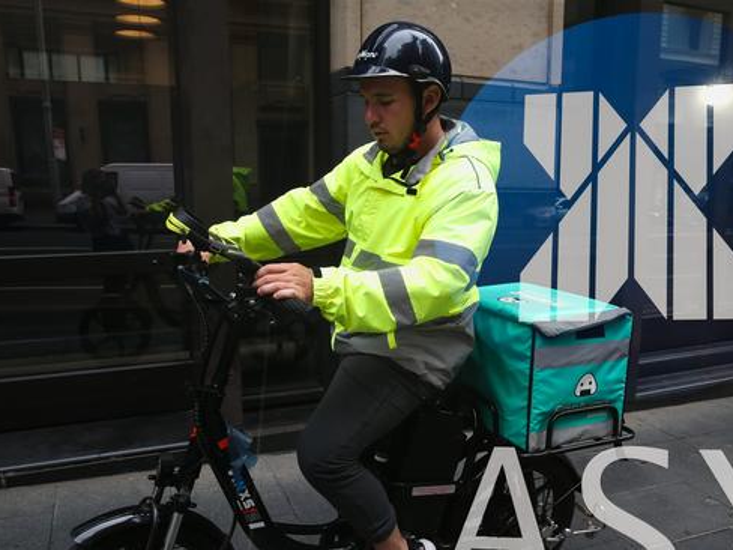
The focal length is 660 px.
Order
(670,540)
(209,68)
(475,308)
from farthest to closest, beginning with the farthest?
(209,68), (670,540), (475,308)

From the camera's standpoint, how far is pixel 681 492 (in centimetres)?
363

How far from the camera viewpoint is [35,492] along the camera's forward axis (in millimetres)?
3614

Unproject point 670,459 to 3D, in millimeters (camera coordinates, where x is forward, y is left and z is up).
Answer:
(4057, -1920, -1162)

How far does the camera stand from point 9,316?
163 inches

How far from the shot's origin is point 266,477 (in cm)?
384

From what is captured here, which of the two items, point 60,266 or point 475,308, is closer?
point 475,308

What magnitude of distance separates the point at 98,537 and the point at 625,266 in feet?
13.3

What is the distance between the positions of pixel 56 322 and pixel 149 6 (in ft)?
6.64

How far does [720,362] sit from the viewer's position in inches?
216

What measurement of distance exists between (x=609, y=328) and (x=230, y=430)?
140 cm

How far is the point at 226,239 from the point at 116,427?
2.25m

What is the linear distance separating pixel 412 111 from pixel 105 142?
2679mm

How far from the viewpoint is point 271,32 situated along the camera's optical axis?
4.28 meters

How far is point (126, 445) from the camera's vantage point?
3.90m

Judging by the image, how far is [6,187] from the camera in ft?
13.3

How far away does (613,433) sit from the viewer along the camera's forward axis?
8.13ft

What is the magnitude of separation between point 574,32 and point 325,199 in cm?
302

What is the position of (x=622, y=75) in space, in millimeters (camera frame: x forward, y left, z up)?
(4515, -1791, 1392)

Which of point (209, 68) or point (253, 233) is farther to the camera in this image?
point (209, 68)

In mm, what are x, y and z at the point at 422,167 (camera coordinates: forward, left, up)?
(2147, -185, 350)

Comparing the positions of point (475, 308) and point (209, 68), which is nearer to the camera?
point (475, 308)

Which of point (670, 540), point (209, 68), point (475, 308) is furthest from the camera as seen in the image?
point (209, 68)
